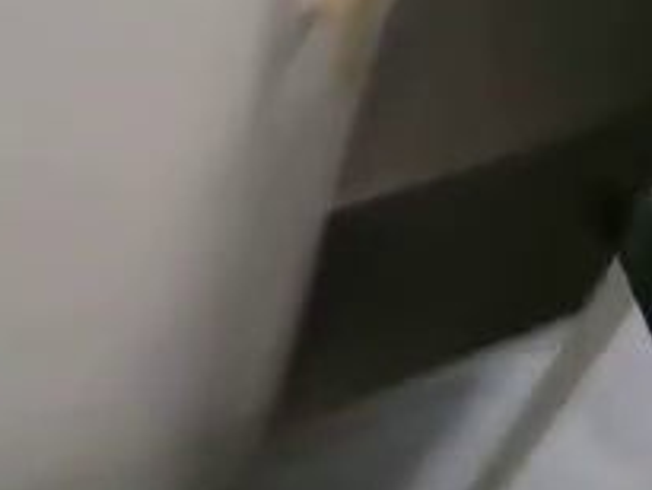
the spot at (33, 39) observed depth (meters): 0.420
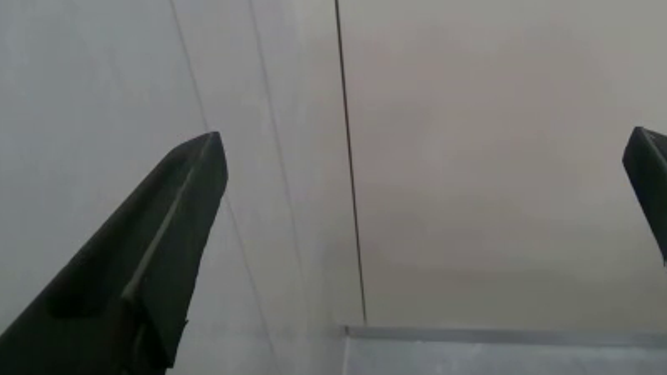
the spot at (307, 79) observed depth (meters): 0.503
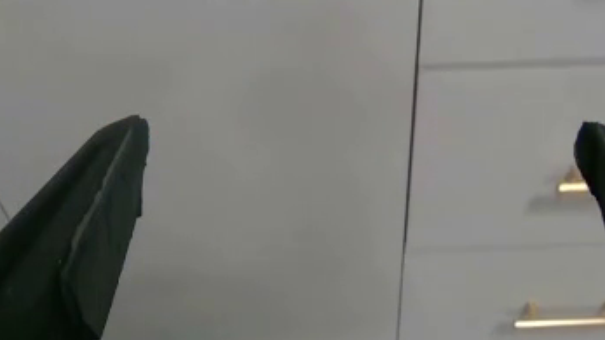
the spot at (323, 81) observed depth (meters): 0.410
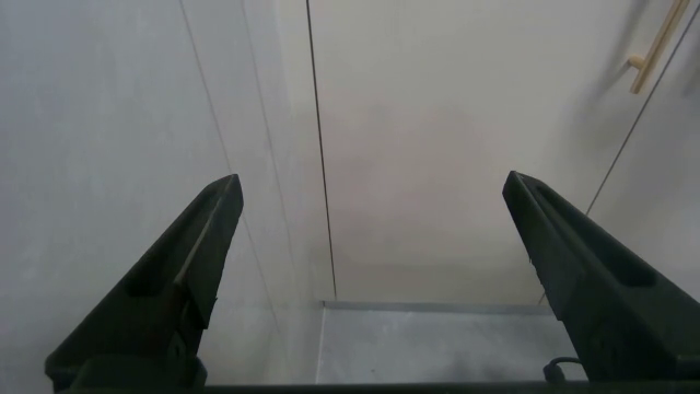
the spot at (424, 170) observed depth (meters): 0.523
